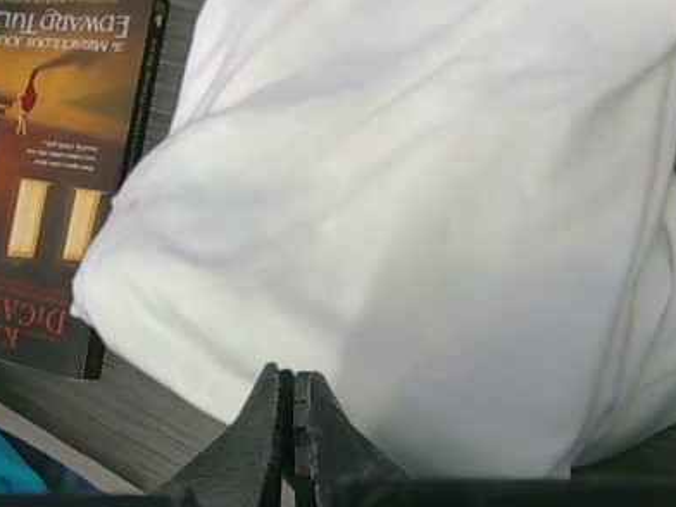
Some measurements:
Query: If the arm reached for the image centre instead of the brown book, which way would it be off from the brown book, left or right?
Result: Right.
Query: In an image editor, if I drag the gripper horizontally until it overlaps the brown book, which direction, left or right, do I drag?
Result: Left.
